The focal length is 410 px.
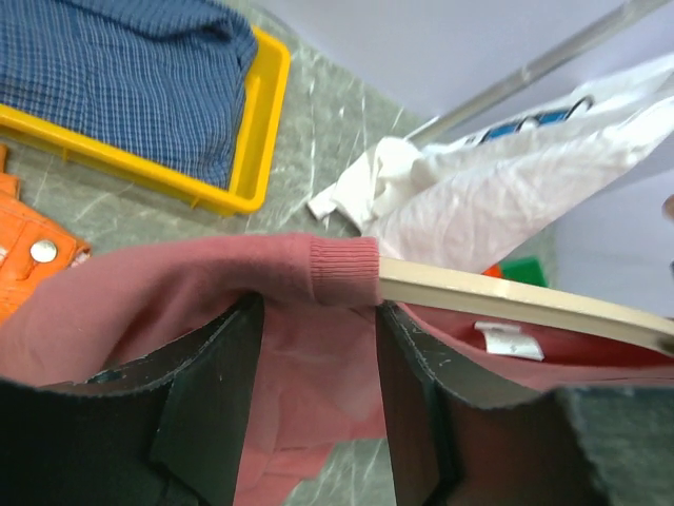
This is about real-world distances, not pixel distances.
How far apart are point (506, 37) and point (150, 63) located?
50.0 centimetres

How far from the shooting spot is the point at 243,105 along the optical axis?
50.8cm

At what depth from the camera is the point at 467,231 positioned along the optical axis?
0.34m

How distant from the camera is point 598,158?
0.27 metres

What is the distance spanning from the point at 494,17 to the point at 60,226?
2.012 ft

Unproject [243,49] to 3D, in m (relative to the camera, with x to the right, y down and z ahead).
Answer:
(-0.112, -0.252, 0.499)

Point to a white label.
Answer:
(511, 339)

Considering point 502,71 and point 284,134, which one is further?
point 502,71

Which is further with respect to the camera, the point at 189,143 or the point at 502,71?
the point at 502,71

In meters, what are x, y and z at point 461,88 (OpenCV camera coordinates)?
(0.217, -0.287, 0.704)

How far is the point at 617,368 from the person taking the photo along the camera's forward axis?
18.9cm

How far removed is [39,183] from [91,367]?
296 mm

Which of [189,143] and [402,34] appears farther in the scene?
[402,34]

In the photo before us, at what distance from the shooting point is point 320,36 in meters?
0.65

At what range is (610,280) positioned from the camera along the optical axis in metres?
0.84

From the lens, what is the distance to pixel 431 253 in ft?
1.22

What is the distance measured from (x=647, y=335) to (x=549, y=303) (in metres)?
0.06

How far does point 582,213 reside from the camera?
936 millimetres

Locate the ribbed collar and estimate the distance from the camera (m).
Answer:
[329, 270], 0.115 m
